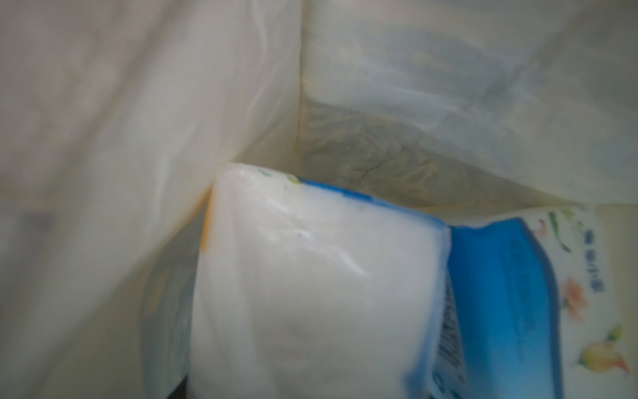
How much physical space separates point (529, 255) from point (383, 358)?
71 millimetres

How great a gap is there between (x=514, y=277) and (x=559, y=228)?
0.94 inches

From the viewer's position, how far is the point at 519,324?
82 mm

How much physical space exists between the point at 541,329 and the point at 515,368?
1.6cm

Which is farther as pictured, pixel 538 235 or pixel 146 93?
pixel 538 235

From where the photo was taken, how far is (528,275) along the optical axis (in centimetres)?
8.3

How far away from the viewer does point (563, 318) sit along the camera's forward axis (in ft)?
0.255

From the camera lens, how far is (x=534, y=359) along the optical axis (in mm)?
78

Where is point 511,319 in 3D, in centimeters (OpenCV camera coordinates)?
(7.7, 4.2, 8.3)

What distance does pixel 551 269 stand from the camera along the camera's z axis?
0.082m

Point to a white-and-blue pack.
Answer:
(311,276)

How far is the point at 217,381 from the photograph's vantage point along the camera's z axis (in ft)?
0.202

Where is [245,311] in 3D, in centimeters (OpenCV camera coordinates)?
(-1.7, 2.9, 6.3)

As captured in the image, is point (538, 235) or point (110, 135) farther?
point (538, 235)

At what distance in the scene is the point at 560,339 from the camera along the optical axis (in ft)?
0.251

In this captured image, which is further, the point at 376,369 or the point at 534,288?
the point at 534,288

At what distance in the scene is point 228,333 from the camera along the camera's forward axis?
0.062 metres
